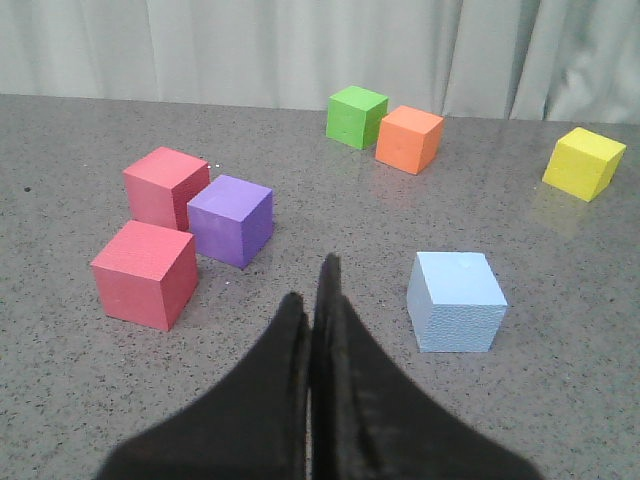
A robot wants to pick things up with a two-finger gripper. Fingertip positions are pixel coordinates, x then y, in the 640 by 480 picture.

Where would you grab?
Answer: [[376, 135], [443, 145]]

